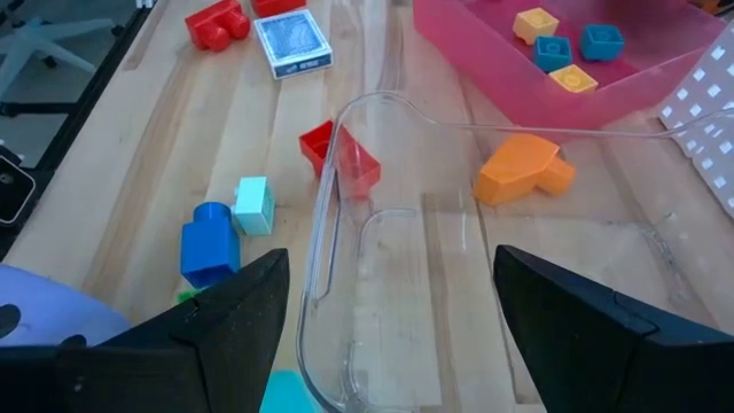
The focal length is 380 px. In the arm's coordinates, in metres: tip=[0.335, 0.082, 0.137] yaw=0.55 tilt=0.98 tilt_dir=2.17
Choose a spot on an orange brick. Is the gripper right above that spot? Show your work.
Orange brick: pixel (522, 166)
Spot straight below the gripper: (400, 376)
Gap right in the image ≈ 0.101 m
Gap up in the image ≈ 0.141 m
Image right, in the arm's axes = (cos(yaw), sin(yaw)) = (cos(0.55), sin(0.55)) = (0.853, 0.523)
Image up, in the arm's axes = (-sin(yaw), cos(yaw)) = (-0.523, 0.853)
Move = gap right * image right + gap up * image up = 0.101 * (0.853, 0.523) + 0.141 * (-0.523, 0.853) = (0.012, 0.173) m
New position = tip + move = (0.335, 0.082) + (0.012, 0.173) = (0.347, 0.255) m
Length of the move = sqrt(0.012^2 + 0.173^2) = 0.173 m
Lined up (within 0.02 m)? 0.173 >= 0.02, so no
